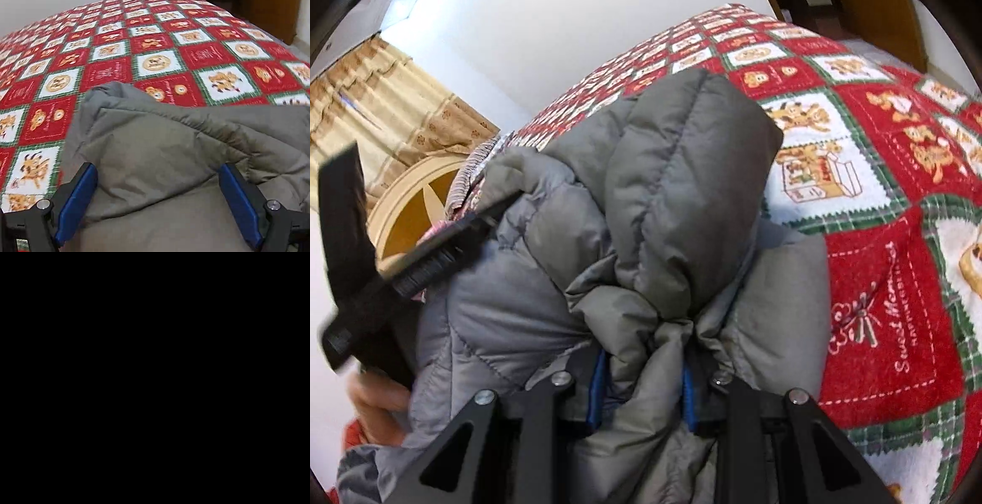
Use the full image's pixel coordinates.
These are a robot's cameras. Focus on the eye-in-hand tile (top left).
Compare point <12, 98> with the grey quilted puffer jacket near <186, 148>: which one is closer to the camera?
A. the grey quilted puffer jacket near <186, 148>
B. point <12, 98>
A
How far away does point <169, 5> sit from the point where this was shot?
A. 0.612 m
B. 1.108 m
A
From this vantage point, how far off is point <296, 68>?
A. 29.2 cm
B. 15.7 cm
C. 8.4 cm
A
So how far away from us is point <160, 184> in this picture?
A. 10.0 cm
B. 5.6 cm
A
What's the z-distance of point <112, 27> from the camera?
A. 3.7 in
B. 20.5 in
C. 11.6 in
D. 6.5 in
B
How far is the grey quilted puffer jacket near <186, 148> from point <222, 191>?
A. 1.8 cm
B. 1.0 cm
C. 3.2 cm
C
